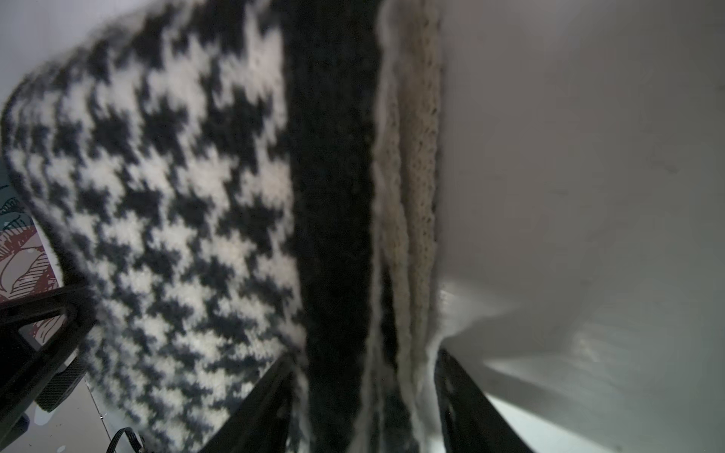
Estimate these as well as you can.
**Is it the point at x=413, y=353 or the point at x=637, y=253 that's closer to the camera?**
point at x=637, y=253

**The point at x=291, y=382 farther than the point at x=604, y=226 by? Use mm. Digits only.**
28

**How far away does the point at x=593, y=312 sit from the point where this was shot? Use mm. Digits only.**
70

**I want to know how far the point at x=247, y=148 is from the camera. Use mm. Digits only.**
67

**In this photo, does the point at x=172, y=310 lie less than 50 mm from the point the shot was taken from?**
No.

